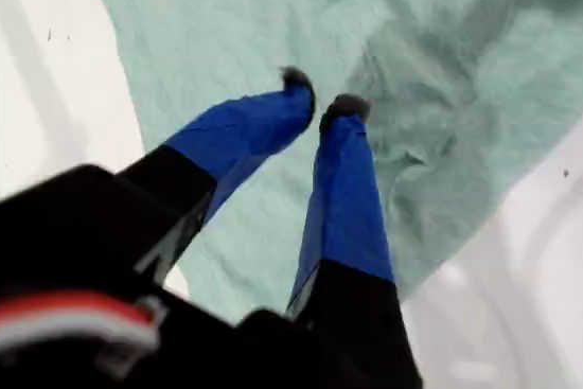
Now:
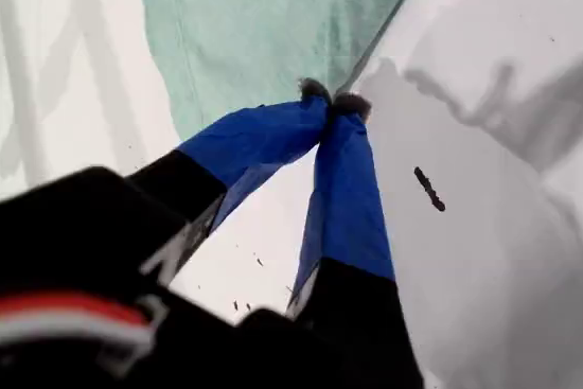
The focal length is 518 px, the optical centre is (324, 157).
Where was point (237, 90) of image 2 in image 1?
[253, 250]
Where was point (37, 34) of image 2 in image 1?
[14, 149]
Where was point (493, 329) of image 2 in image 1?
out of view
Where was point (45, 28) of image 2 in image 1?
[25, 146]
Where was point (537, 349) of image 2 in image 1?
out of view
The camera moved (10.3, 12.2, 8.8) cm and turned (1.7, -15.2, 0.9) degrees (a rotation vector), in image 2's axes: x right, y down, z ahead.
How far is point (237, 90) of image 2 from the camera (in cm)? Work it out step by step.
In image 1: (253, 250)
Lens distortion: small
With the camera's turn undone = (253, 250) rotated by (-1.7, 15.2, -0.9) degrees = (393, 266)
Disparity in y = 266 − 90 = 176 px
Pixels from centre = 266 − 157 = 109 px
Depth = (focal length × move down − pixels from centre × move ahead) ÷ disparity = (518 × 12.2 − 109 × 8.8) ÷ 176 = (6319.6 − 959.2) ÷ 176 = 5360.4 ÷ 176 = 30.5 cm
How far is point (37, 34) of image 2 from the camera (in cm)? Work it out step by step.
In image 1: (14, 149)
Lens distortion: small
With the camera's turn undone = (14, 149) rotated by (-1.7, 15.2, -0.9) degrees = (178, 168)
Disparity in x = 178 − 37 = 141 px
Pixels from centre = 178 − 324 = -146 px
Depth = (focal length × move right − pixels from centre × move ahead) ÷ disparity = (518 × 10.3 − (-146) × 8.8) ÷ 141 = (5335.4 − (-1284.8)) ÷ 141 = 6620.2 ÷ 141 = 47.0 cm
